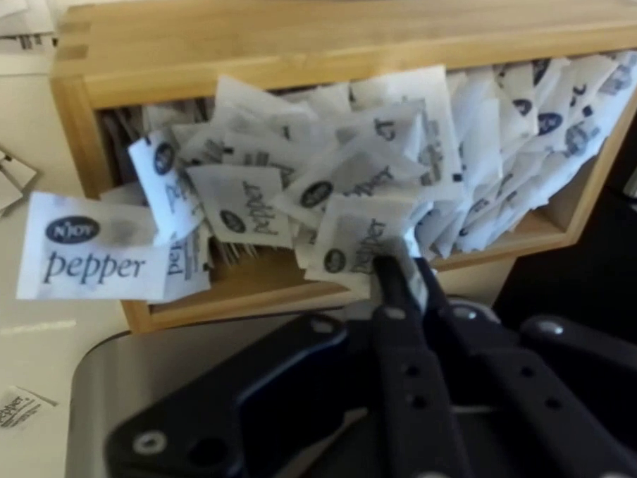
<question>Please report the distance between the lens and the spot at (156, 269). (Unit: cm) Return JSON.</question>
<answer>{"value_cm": 14.4}</answer>
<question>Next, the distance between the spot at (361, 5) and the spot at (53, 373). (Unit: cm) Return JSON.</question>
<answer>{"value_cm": 22.5}</answer>
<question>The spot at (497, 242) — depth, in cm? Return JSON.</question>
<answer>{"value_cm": 19.6}</answer>
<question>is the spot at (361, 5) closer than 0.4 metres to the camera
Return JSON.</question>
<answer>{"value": true}</answer>
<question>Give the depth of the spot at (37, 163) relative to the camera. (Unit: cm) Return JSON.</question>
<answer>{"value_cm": 18.7}</answer>
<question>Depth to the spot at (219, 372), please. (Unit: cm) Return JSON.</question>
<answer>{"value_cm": 10.3}</answer>
